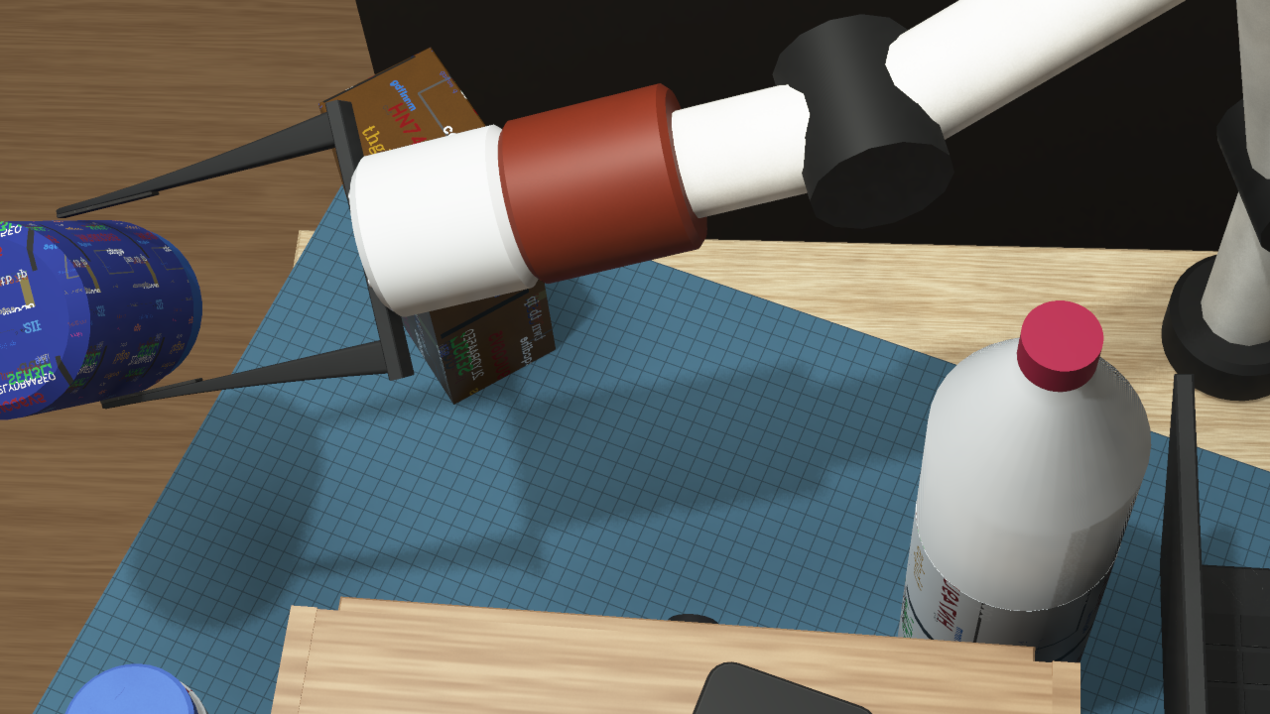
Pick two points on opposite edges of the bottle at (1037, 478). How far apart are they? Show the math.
Real size ≈ 8.4 cm
Edge pixels: (923, 458), (1136, 496)
Size in the image = √((1136 - 923)² + (496 - 458)²) = 216 px
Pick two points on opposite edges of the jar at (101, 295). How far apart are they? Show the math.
Real size ≈ 7.6 cm
Edge pixels: (101, 220), (101, 400)
Size in the image = 400 - 220 = 180 px
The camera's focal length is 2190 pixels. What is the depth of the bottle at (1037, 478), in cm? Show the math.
Distance = focal length · real size / size in the image = 2190 · 8.4 / 216 = 85.2 cm
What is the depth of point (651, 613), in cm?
109.2
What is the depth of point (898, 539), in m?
1.104
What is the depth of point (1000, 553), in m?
0.873
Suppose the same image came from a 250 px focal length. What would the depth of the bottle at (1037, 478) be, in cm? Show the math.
Distance = focal length · real size / size in the image = 250 · 8.4 / 216 = 9.7 cm
